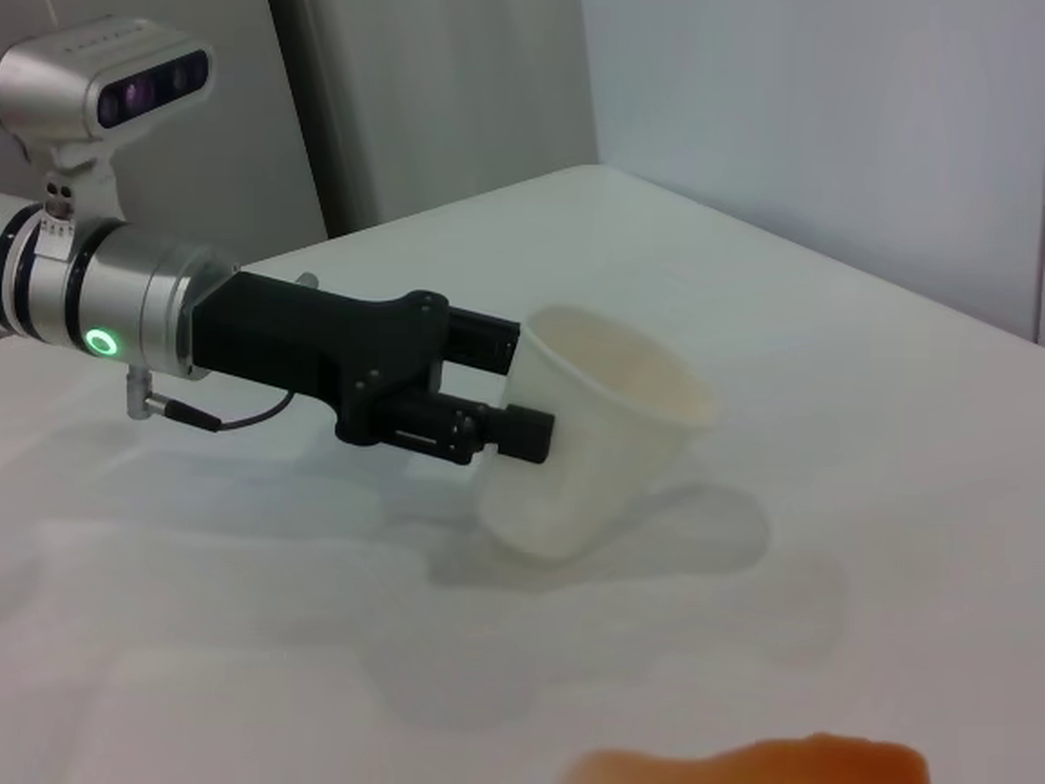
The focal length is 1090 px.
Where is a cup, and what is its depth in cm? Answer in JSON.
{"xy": [584, 449], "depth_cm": 41.1}
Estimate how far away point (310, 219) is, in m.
2.30
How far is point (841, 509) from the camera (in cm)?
46.4
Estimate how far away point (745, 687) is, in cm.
38.6
